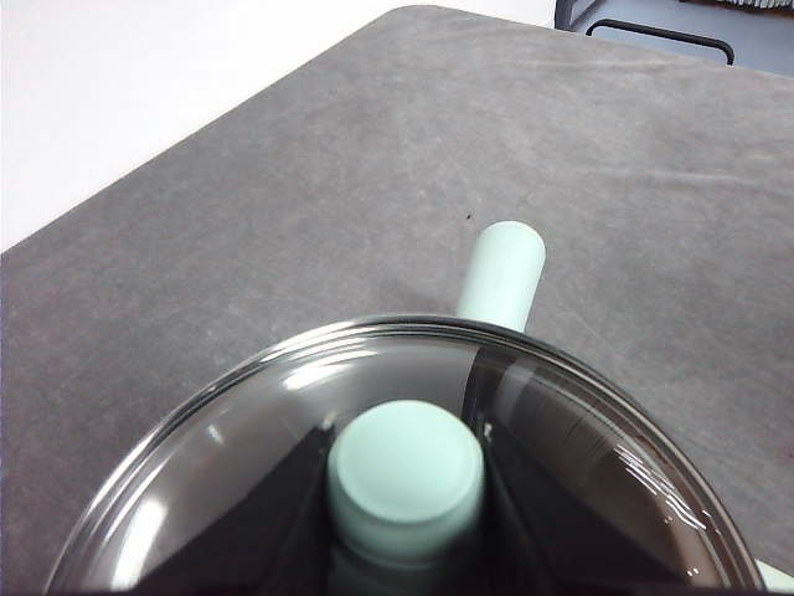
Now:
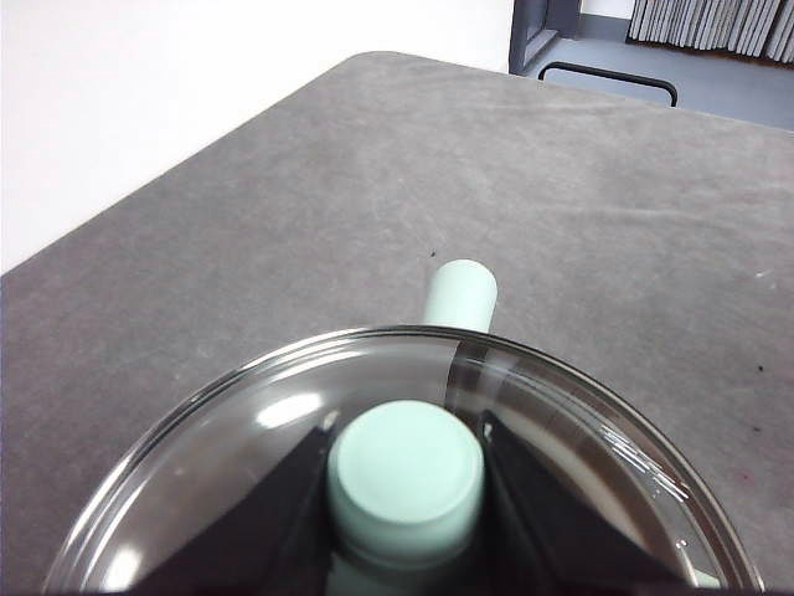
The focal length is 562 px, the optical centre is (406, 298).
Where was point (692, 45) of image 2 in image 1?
[752, 3]
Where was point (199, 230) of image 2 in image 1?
[232, 187]
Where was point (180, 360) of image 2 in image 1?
[212, 317]
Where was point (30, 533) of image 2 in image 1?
[65, 480]
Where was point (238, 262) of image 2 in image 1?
[271, 221]
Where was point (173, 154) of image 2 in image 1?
[207, 110]
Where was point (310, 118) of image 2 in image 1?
[346, 75]
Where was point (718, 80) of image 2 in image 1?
[777, 42]
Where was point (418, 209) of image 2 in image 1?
[455, 170]
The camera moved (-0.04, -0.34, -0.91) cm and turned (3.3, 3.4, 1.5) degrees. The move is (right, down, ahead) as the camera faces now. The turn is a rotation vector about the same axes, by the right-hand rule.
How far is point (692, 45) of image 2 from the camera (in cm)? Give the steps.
Same point in image 1: (752, 3)
Lens distortion: small
With the camera's turn undone = (752, 3) rotated by (-3.3, -3.4, -1.5) degrees = (692, 44)
Disparity in y = 44 − 45 = -1 px, too small to triangulate
Estimated depth ≈ 272.9 cm
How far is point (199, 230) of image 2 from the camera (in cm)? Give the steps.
Same point in image 1: (232, 187)
Lens distortion: small
With the camera's turn undone = (232, 187) rotated by (-3.3, -3.4, -1.5) degrees = (194, 223)
Disparity in y = 223 − 230 = -7 px, too small to triangulate
Estimated depth ≈ 49.0 cm
